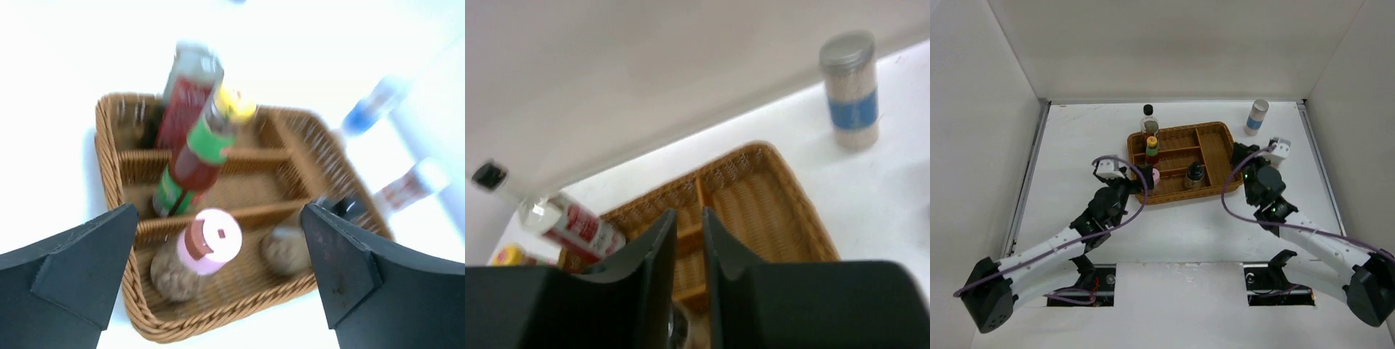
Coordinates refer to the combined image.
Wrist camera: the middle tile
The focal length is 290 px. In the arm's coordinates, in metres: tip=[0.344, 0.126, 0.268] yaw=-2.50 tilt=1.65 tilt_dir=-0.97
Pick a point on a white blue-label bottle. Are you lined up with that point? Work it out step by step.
White blue-label bottle: pixel (849, 90)
Going straight down, the gripper lands at: (801, 339)
Gap right in the image ~ 0.144 m
Gap up in the image ~ 0.227 m
Image right, in the arm's axes = (cos(yaw), sin(yaw)) = (cos(-2.50), sin(-2.50)) = (-0.801, -0.598)
Image up, in the arm's axes = (-sin(yaw), cos(yaw)) = (0.598, -0.801)
Move = gap right * image right + gap up * image up = 0.144 * (-0.801, -0.598) + 0.227 * (0.598, -0.801) = (0.020, -0.268) m
Goal = tip + move = (0.344, 0.126) + (0.020, -0.268) = (0.364, -0.142) m
Distance to move = sqrt(0.020**2 + (-0.268)**2) = 0.269 m
Lined up (within 0.02 m)? 0.269 >= 0.02, so no
